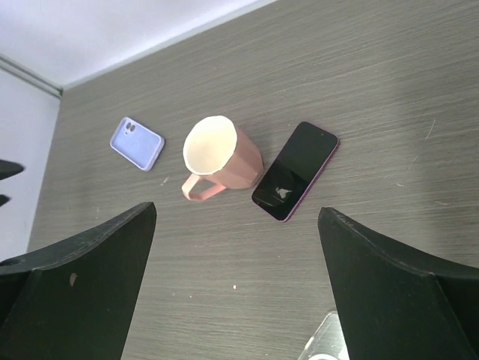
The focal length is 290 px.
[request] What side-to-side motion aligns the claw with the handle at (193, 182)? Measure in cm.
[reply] Left: 6.1 cm.
